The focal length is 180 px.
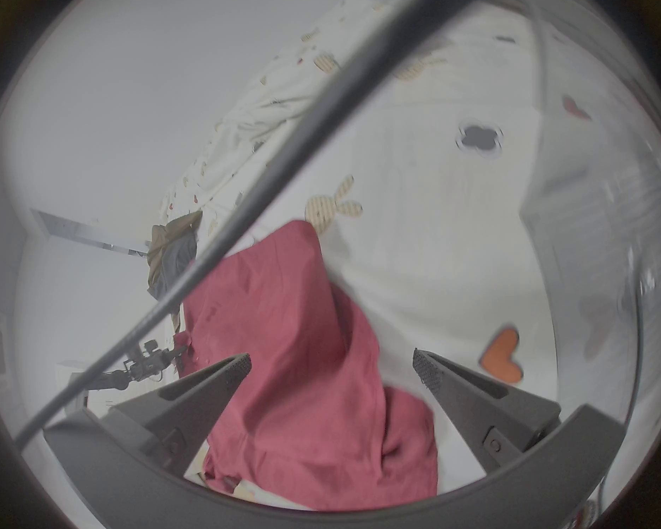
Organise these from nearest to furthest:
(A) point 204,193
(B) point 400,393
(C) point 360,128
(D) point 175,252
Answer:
(B) point 400,393 → (C) point 360,128 → (D) point 175,252 → (A) point 204,193

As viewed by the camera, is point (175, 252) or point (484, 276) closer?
point (484, 276)

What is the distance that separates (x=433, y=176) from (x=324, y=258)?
0.138 metres

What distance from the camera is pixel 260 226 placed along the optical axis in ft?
0.987

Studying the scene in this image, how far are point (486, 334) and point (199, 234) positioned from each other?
0.799m

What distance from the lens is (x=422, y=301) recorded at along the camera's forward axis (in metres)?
0.132

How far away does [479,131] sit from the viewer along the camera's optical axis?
118mm

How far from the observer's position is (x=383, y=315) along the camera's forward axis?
0.150 m

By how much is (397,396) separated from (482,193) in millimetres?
178

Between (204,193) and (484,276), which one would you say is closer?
(484,276)

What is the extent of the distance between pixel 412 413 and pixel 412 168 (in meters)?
0.214

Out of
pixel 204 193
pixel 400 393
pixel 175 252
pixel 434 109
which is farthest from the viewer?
pixel 204 193

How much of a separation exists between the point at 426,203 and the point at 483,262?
69 mm

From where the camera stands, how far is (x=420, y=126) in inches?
6.19

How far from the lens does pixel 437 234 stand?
135 mm

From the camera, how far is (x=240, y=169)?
1.507 ft

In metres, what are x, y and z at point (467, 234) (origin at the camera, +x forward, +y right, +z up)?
(0.120, 0.106, 0.023)

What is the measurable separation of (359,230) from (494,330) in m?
0.145

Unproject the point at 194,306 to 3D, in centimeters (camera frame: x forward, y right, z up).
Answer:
(36.5, -32.1, -9.9)

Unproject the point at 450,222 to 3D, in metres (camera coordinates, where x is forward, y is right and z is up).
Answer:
(0.130, 0.097, 0.034)

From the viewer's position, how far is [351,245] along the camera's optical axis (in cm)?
18.5

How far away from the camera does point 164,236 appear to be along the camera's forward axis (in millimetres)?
541

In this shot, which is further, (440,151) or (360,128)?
(360,128)
